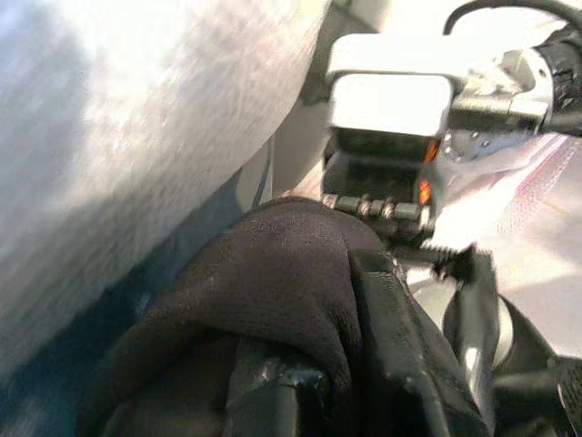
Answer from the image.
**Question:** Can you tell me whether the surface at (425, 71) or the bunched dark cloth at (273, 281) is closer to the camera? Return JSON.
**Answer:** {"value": "bunched dark cloth at (273, 281)"}

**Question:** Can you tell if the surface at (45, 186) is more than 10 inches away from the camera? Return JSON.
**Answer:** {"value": false}

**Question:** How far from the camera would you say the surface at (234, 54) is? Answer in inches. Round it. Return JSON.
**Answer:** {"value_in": 6}

